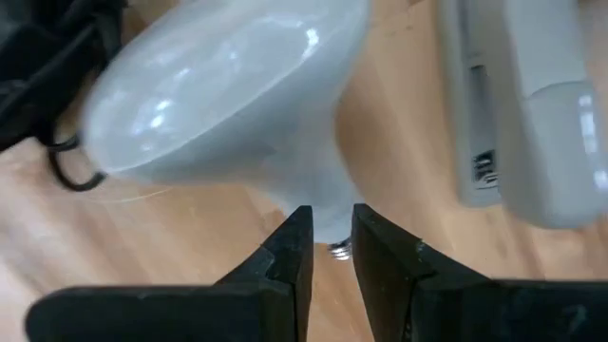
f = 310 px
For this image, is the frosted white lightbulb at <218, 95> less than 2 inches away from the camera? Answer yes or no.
no
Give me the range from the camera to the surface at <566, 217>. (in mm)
117
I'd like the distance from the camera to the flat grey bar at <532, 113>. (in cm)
11.1
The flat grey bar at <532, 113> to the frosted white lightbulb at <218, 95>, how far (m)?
0.111
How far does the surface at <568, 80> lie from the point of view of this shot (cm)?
11.0
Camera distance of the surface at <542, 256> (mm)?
187
